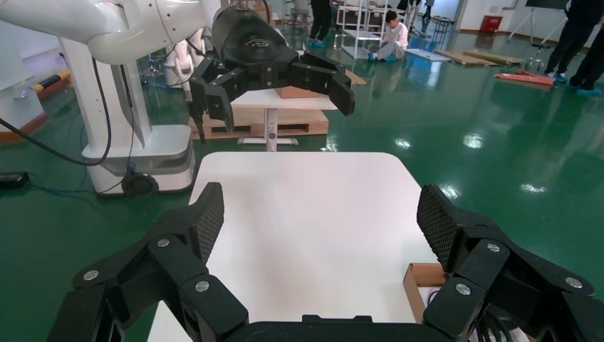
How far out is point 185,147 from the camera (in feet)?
5.614

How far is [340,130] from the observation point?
8.621 feet

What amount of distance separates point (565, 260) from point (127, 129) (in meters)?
2.223

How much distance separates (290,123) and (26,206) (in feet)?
5.344

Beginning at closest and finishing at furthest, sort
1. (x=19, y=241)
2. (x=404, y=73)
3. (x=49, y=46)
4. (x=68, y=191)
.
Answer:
1. (x=19, y=241)
2. (x=68, y=191)
3. (x=49, y=46)
4. (x=404, y=73)

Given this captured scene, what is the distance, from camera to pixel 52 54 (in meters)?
2.965

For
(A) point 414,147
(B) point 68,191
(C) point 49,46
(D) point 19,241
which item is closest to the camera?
(D) point 19,241

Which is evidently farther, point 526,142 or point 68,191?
point 526,142

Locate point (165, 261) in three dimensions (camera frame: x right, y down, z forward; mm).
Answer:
(-40, 26, 90)

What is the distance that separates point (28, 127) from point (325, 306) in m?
2.850

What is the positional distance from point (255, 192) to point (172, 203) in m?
1.148

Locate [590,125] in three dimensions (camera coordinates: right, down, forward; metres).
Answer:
(2.537, -0.431, 2.722)

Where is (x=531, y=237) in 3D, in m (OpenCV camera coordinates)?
(1.188, 0.329, 1.605)

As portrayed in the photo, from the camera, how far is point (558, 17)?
16.029 feet

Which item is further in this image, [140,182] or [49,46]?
[49,46]

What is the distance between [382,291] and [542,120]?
3.155 metres

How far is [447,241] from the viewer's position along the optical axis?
0.123 meters

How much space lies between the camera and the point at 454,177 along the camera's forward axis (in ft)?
6.753

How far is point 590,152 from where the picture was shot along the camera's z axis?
233.3cm

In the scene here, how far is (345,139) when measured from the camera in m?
2.498

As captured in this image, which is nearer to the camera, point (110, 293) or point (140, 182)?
point (110, 293)

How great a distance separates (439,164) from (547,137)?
1123 mm

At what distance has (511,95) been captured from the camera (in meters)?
3.350
